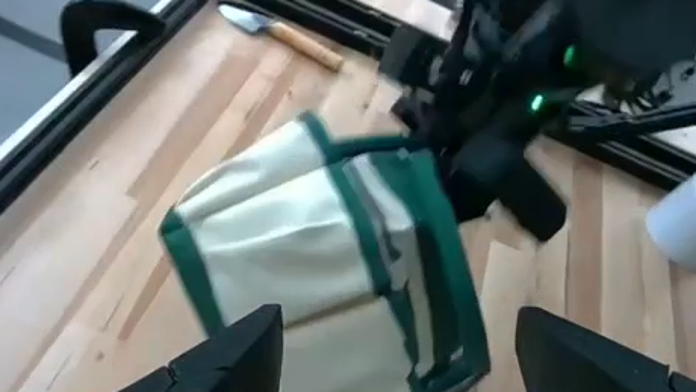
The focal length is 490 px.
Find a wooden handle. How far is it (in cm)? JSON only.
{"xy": [285, 34], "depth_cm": 58.6}
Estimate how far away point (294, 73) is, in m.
0.571
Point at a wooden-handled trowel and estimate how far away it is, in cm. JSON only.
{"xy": [244, 18], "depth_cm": 59.0}
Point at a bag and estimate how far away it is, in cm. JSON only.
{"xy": [312, 227], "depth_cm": 23.6}
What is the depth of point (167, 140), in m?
0.472
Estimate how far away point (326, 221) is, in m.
0.237
